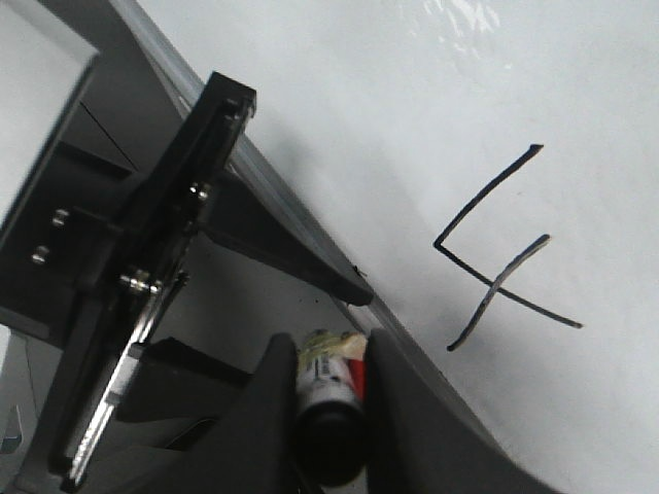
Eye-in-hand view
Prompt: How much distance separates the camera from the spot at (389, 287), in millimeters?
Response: About 261 millimeters from the camera.

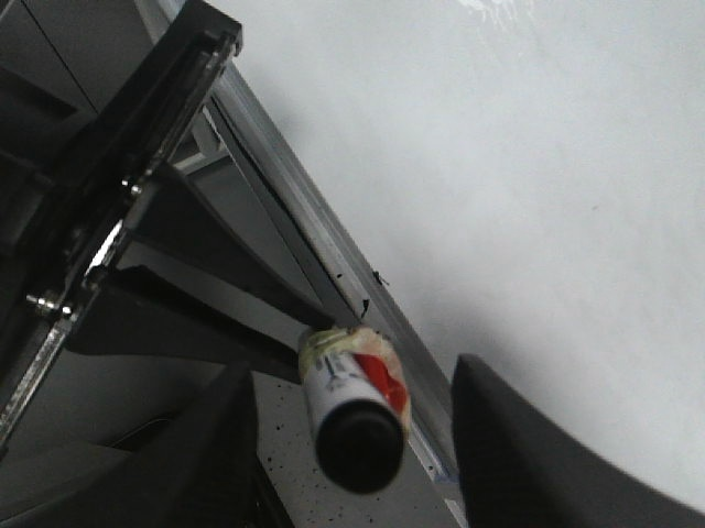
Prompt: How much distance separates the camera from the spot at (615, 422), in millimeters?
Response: About 190 millimeters from the camera.

